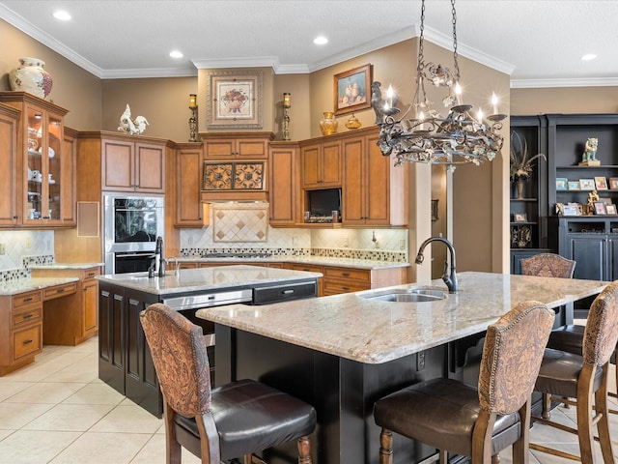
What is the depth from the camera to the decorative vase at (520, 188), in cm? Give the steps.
Opposite edges: (520, 177), (520, 199)
Physical span parallel to the image plane ≈ 33.0 cm
Apparent span = 199 − 177 = 22 px
Focal length ≈ 460 px
Distance from the camera = focal length × physical span ÷ apparent span = 460 × 33.0 ÷ 22 = 690.0 cm
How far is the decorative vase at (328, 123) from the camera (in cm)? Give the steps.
Opposite edges: (328, 111), (328, 135)
Physical span parallel to the image plane ≈ 31.5 cm
Apparent span = 135 − 111 = 24 px
Distance from the camera = focal length × physical span ÷ apparent span = 460 × 31.5 ÷ 24 = 603.8 cm
